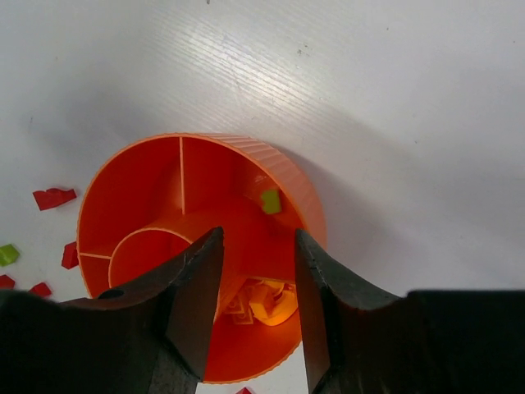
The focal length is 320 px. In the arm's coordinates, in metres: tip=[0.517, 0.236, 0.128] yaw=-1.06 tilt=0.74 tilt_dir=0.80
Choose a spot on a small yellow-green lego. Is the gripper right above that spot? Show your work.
Small yellow-green lego: pixel (272, 207)
Where the gripper would land: (292, 202)
Gap right in the image: about -0.013 m
Gap up in the image: about -0.002 m
Image right, in the arm's axes = (cos(yaw), sin(yaw)) = (cos(-1.06), sin(-1.06)) = (0.489, -0.872)
Image up, in the arm's axes = (-sin(yaw), cos(yaw)) = (0.872, 0.489)
Move = gap right * image right + gap up * image up = -0.013 * (0.489, -0.872) + (-0.002) * (0.872, 0.489) = (-0.008, 0.010) m
New position = tip + move = (0.517, 0.236) + (-0.008, 0.010) = (0.509, 0.246) m
Distance to move = sqrt((-0.008)^2 + 0.010^2) = 0.013 m
Lined up (within 0.02 m)? 0.013 < 0.02, so yes
